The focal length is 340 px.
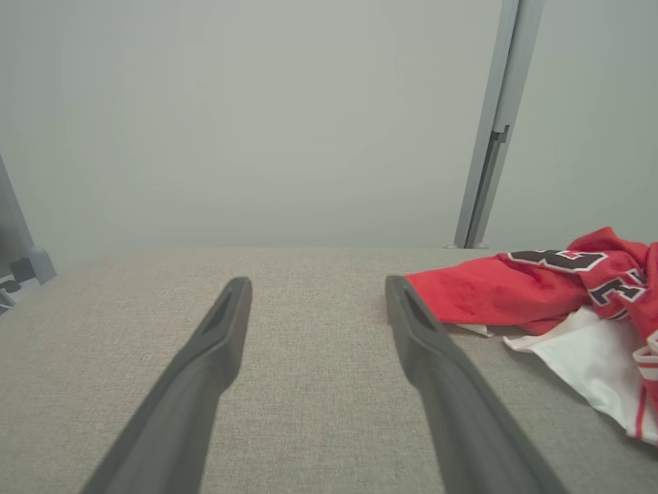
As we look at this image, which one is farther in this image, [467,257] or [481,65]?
[481,65]

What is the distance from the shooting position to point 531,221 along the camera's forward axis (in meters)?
0.756

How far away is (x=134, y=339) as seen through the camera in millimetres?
277

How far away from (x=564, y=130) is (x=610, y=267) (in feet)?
1.796

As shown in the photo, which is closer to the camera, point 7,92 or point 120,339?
point 120,339

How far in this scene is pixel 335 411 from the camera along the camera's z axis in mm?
217

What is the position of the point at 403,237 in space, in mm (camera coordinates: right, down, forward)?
(166, -20, 753)

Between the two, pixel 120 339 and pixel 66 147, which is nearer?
pixel 120 339

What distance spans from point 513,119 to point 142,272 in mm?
699

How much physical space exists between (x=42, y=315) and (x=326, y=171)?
1.665ft

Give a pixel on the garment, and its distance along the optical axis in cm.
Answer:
(598,288), 25.2 cm

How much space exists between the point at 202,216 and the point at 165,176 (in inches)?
4.07

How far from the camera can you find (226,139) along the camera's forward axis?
0.646 m

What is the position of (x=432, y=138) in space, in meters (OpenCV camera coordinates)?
(0.202, -0.212, 0.668)

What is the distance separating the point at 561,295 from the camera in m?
0.264

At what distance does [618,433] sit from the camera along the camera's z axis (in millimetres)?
206

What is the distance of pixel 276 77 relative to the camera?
0.609 metres

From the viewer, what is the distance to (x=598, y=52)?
61.6 cm
